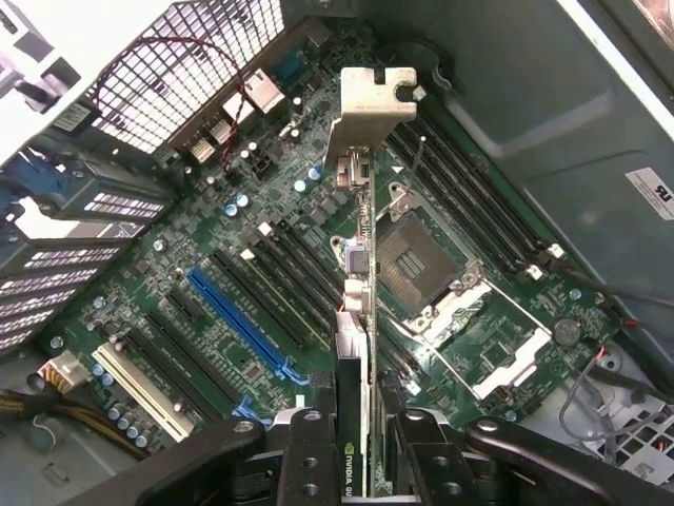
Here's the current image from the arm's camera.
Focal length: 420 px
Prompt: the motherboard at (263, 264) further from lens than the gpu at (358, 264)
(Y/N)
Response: Y

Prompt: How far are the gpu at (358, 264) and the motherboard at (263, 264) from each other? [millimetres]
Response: 138

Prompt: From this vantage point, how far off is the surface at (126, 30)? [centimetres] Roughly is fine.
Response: 14

